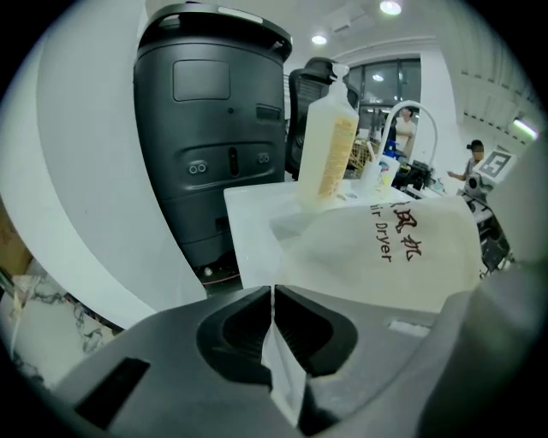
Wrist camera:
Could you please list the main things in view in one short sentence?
A robot gripper, a cloth bag with printed text, two plastic bottles, a large dark grey object and people in the background are in view.

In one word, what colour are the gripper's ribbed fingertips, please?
Black

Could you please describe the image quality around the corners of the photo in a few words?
Dark corners with fisheye distortion.

the depth at point (233, 109)? (Unit: centimeters)
30.1

Which is farther out, the point at (214, 145) or point (193, 258)?
point (193, 258)

